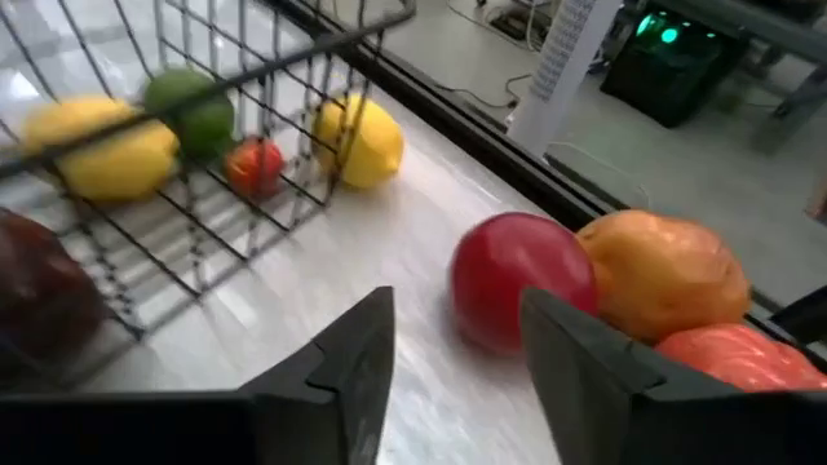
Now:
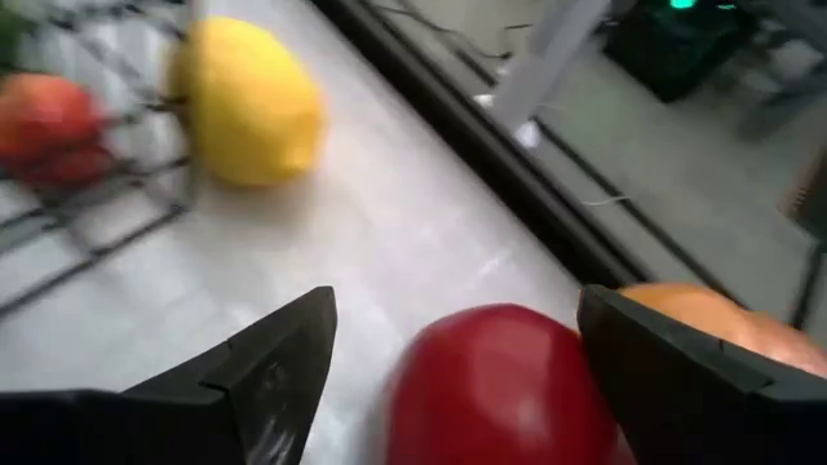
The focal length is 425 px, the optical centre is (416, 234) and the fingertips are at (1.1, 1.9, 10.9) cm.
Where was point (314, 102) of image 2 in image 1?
[399, 134]
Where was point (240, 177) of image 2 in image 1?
[357, 182]
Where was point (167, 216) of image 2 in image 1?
[319, 207]
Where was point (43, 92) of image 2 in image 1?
[258, 149]
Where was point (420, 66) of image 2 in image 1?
[460, 115]
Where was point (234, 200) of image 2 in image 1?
[352, 197]
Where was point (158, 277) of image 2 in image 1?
[320, 240]
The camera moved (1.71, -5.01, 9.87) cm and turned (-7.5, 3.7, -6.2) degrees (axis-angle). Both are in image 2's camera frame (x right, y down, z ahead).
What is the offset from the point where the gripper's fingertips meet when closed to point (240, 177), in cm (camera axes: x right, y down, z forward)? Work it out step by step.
Match in image 1: (357, 182)
Lens distortion: small
With the camera's turn undone = (357, 182) rotated by (7.5, -3.7, 6.2) degrees = (336, 116)
Disparity in x = 336 - 240 = 96 px
Pixels from centre = 336 - 416 = -80 px
Depth = (focal length * move right - pixels from centre * move ahead) / disparity = (425 * 1.71 - (-80) * 9.87) / 96 = (726.75 - (-789.6)) / 96 = 1516.35 / 96 = 15.8 cm
Right of the camera = (x - centre x) * depth / focal length = (240 - 416) * 15.8 / 425 = -6.5 cm
Down from the camera = (y - centre y) * depth / focal length = (177 - 234) * 15.8 / 425 = -2.1 cm
From the fingertips = (right, down, depth) - fingertips = (-6.5, -2.1, 15.8) - (1.1, 1.9, 10.9) = (-7.6, -4.0, 4.9) cm
Would closing now pinch that exact spot? no
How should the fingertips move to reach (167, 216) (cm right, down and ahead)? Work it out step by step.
Match in image 1: (319, 207)
Lens distortion: small
With the camera's turn undone = (319, 207) rotated by (7.5, -3.7, 6.2) degrees = (294, 137)
Disparity in x = 294 - 167 = 127 px
Pixels from centre = 294 - 416 = -122 px
Depth = (focal length * move right - pixels from centre * move ahead) / disparity = (425 * 1.71 - (-122) * 9.87) / 127 = (726.75 - (-1204.14)) / 127 = 1930.89 / 127 = 15.2 cm
Right of the camera = (x - centre x) * depth / focal length = (167 - 416) * 15.2 / 425 = -8.9 cm
Down from the camera = (y - centre y) * depth / focal length = (216 - 234) * 15.2 / 425 = -0.6 cm
From the fingertips = (right, down, depth) - fingertips = (-8.9, -0.6, 15.2) - (1.1, 1.9, 10.9) = (-10.0, -2.5, 4.3) cm
Would closing now pinch that exact spot? no
